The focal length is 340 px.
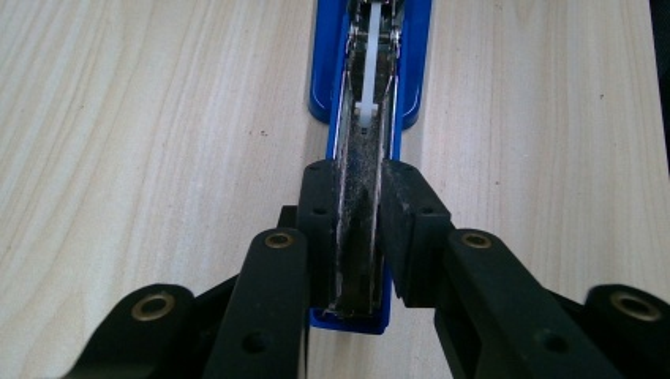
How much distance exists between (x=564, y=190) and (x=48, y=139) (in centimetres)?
22.9

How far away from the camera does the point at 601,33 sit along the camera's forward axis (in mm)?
169

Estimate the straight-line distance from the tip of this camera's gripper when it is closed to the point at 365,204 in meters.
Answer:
0.015

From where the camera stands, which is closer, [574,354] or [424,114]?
[574,354]

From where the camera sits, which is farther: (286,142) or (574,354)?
(286,142)

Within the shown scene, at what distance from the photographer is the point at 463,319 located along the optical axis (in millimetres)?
70

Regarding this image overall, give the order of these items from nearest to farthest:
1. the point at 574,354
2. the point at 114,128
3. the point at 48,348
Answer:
1. the point at 574,354
2. the point at 48,348
3. the point at 114,128

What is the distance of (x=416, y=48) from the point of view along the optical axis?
0.147 meters

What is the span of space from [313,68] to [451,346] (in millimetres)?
120

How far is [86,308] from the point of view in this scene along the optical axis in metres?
0.132

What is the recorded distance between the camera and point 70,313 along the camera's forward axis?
0.432 ft

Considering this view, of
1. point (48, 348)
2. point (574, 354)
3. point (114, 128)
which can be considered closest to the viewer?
point (574, 354)

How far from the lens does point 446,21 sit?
0.556 feet

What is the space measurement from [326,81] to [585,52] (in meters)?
0.129

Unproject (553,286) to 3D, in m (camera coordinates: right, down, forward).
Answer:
(0.088, 0.039, 0.136)

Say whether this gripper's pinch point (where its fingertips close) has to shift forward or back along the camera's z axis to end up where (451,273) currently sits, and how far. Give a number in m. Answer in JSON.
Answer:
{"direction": "back", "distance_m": 0.041}

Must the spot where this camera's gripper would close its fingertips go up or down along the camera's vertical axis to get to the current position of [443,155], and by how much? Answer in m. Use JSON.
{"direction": "up", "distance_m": 0.021}

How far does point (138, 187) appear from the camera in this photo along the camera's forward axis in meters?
0.146

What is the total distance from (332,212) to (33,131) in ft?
0.514

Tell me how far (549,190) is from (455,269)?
104 mm

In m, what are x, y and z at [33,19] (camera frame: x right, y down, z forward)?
(-0.148, -0.084, 0.169)

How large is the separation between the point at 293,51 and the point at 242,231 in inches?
3.50

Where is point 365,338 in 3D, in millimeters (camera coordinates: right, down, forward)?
(12, 57, 130)

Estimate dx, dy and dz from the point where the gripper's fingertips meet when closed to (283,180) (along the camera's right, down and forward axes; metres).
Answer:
(-0.032, -0.010, 0.034)

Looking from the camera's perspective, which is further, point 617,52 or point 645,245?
point 617,52

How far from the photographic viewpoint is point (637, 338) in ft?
0.174

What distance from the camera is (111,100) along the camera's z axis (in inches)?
6.19
